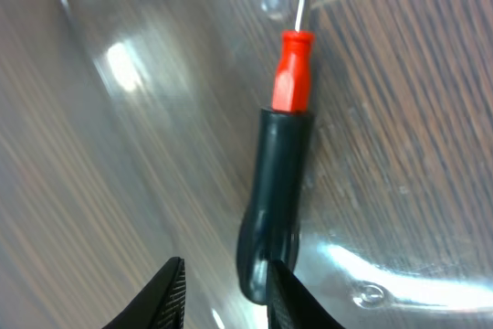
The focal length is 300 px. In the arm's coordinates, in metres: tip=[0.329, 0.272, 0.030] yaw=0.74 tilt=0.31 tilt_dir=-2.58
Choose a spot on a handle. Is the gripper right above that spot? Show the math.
Handle: pixel (268, 231)
Where the gripper would land: (242, 236)
Gap right in the image ≈ 0.010 m
Gap up in the image ≈ 0.004 m
Image right, in the arm's axes = (cos(yaw), sin(yaw)) = (cos(0.74), sin(0.74)) = (0.738, 0.674)
Image up, in the arm's axes = (-sin(yaw), cos(yaw)) = (-0.674, 0.738)
Move = gap right * image right + gap up * image up = 0.010 * (0.738, 0.674) + 0.004 * (-0.674, 0.738) = (0.005, 0.010) m
New position = tip + move = (0.329, 0.272) + (0.005, 0.010) = (0.334, 0.282) m
Distance to move = sqrt(0.005^2 + 0.010^2) = 0.011 m
Lined up (within 0.02 m)? 0.011 < 0.02, so yes
